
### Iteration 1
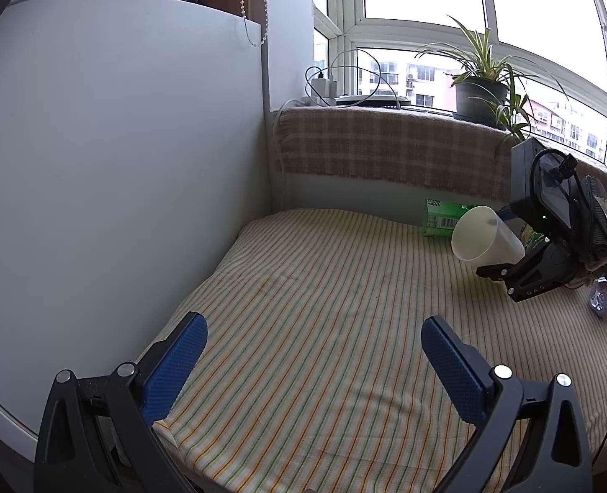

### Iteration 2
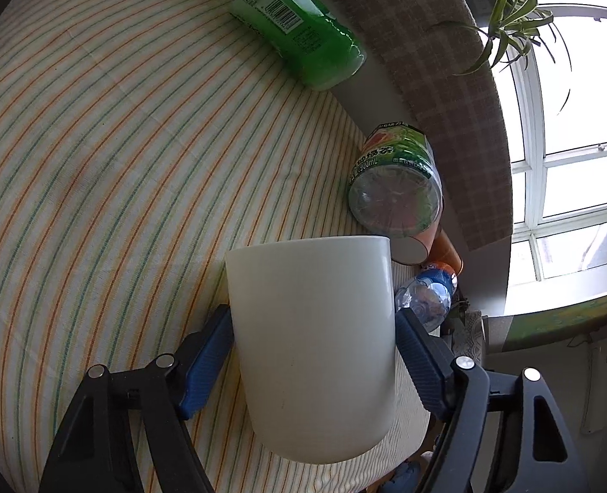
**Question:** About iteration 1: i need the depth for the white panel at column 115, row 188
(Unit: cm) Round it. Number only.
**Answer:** 21

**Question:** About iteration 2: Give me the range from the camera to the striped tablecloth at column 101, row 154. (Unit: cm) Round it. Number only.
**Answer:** 8

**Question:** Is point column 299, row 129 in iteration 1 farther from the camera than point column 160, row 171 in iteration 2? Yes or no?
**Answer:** yes

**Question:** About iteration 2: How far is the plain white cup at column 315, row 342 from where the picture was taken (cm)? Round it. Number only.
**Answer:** 8

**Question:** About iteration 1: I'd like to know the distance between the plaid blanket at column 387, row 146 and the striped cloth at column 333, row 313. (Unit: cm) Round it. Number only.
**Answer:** 33

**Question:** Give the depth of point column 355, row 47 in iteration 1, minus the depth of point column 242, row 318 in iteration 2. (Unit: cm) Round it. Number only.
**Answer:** 82

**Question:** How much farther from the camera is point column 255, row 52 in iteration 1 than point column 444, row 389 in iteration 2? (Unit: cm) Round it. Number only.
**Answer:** 33

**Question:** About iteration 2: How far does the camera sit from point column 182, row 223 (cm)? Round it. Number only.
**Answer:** 11

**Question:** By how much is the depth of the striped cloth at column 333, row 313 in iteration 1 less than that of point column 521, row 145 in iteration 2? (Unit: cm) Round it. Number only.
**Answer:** 70

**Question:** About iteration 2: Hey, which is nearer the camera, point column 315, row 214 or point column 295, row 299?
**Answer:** point column 295, row 299

